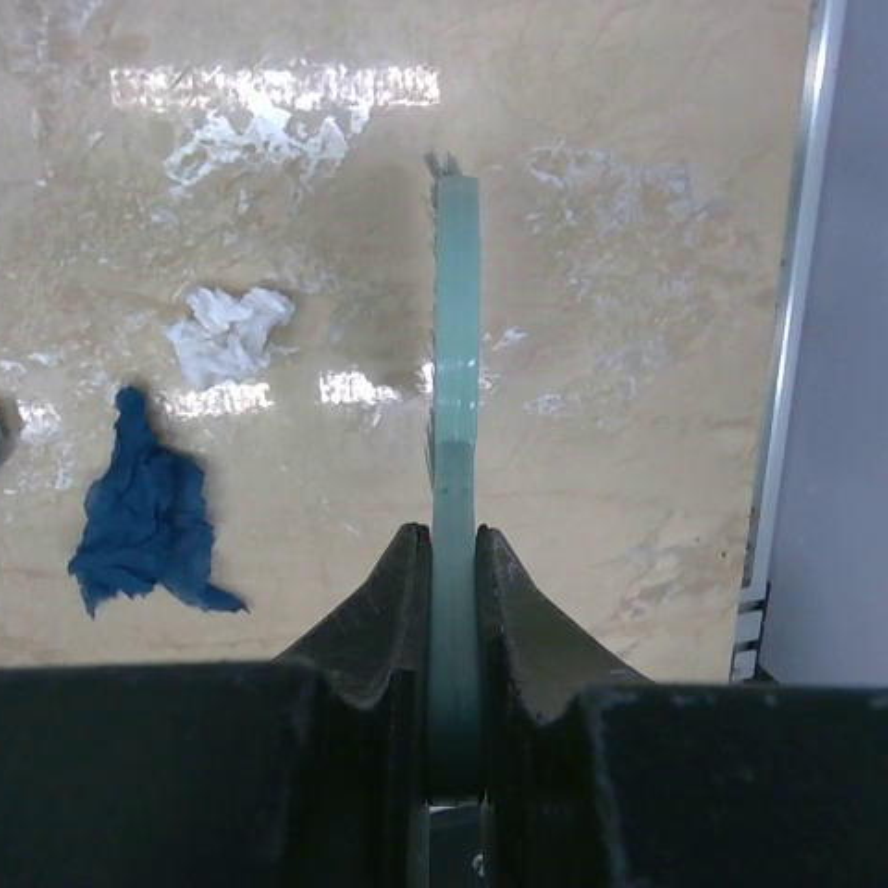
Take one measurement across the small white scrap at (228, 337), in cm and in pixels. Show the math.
True size ≈ 4.0 cm
Edge pixels: (167, 337), (269, 337)
Size in the image = 269 - 167 = 102 px
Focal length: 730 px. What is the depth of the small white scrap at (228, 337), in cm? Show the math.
Depth = focal length · true size / size in the image = 730 · 4.0 / 102 = 28.6 cm
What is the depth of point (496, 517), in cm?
35.7
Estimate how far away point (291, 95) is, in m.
0.269
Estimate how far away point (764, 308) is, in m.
0.348
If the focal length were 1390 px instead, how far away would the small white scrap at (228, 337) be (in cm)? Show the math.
Depth = focal length · true size / size in the image = 1390 · 4.0 / 102 = 54.5 cm
